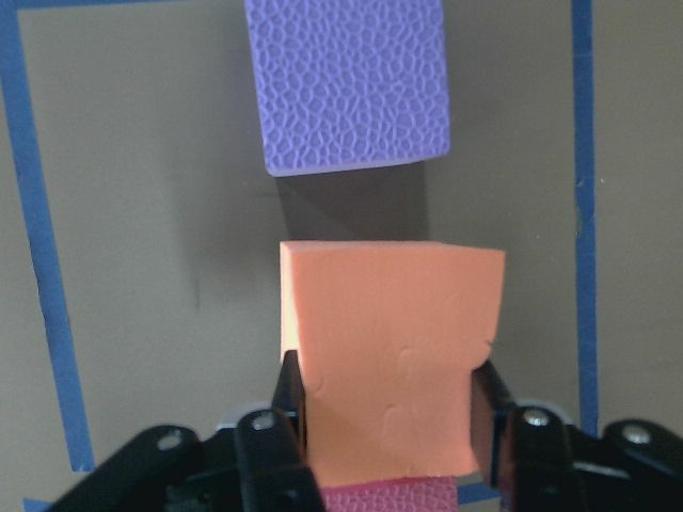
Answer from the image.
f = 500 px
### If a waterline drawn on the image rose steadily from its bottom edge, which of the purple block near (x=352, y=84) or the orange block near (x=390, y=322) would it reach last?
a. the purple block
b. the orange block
a

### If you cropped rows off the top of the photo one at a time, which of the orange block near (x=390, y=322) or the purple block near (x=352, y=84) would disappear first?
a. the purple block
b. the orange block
a

